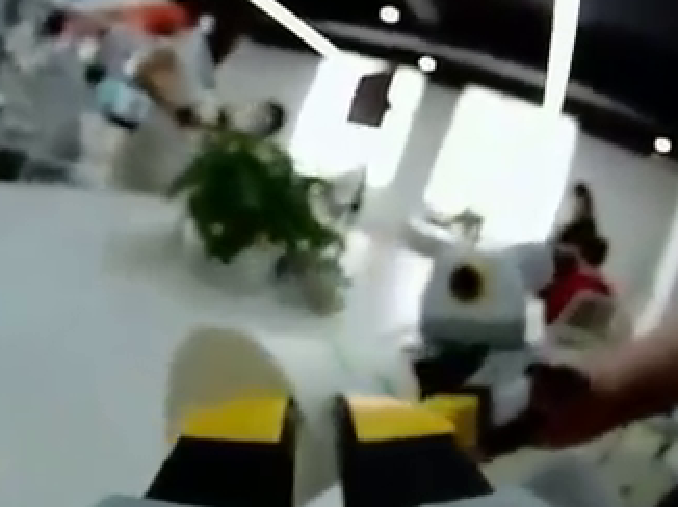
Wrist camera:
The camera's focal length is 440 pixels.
The depth of the spot at pixel <643, 136> is 4.39 m.
Taking depth into account, the spot at pixel <535, 227> and the spot at pixel <38, 237> are 5.14 m apart.
The image puts the spot at pixel <192, 183> at a depth of 0.89 m.
The depth at the spot at pixel <535, 227> is 4.94 m.
